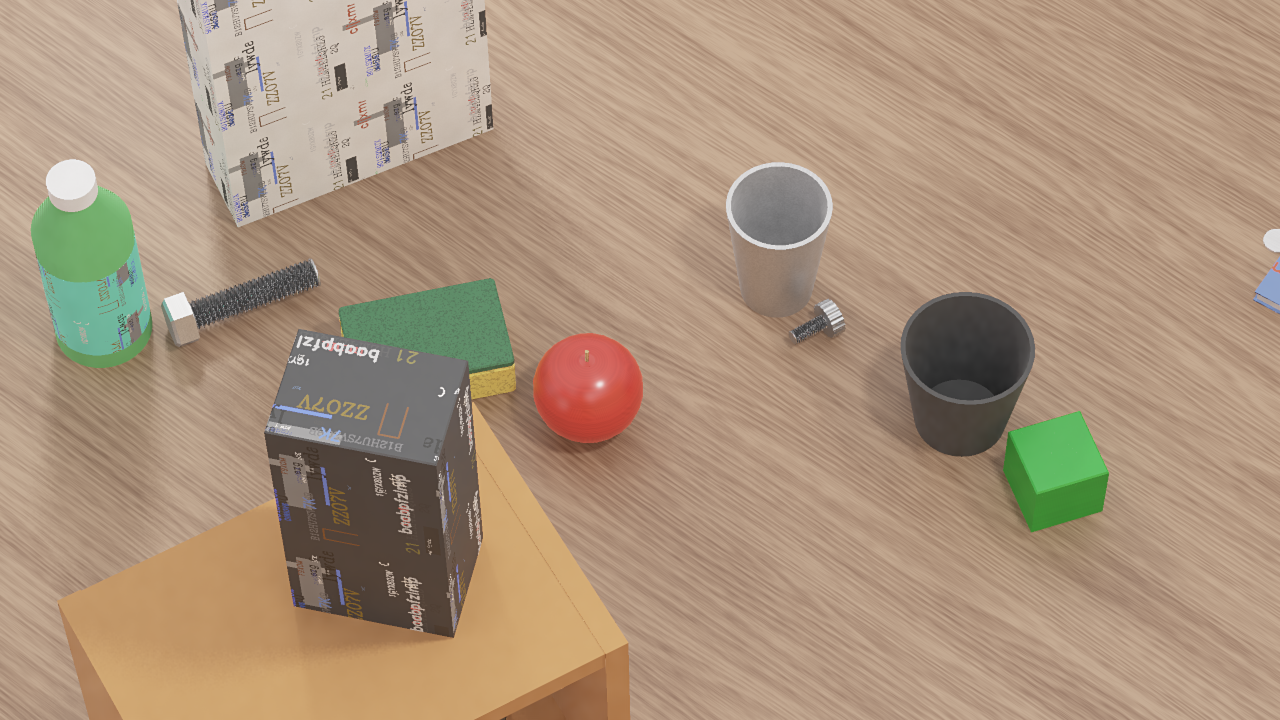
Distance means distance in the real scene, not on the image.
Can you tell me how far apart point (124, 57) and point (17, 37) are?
0.249ft

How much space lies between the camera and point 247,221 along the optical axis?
256.1 cm

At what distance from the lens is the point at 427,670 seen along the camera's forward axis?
2.019 metres

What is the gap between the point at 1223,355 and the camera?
8.205 feet

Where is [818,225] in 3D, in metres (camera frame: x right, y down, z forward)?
(0.113, -0.085, 2.486)

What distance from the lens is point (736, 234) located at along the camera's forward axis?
2449 millimetres

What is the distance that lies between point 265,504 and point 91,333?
43.3 cm

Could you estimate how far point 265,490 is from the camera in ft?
8.048

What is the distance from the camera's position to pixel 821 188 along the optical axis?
8.083 feet

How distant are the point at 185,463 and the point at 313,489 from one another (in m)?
0.548

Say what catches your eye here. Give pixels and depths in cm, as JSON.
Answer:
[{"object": "cup", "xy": [965, 369], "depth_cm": 248.0}, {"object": "box", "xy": [376, 481], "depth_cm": 191.0}]

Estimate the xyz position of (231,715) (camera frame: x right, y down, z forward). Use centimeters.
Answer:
(-20.9, 18.2, 200.6)

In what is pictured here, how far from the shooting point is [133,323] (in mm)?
2482

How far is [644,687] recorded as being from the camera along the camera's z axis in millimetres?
2375

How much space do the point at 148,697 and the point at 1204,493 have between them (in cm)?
75.0

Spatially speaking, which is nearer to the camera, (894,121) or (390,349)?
(390,349)

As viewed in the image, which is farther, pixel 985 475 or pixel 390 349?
pixel 985 475
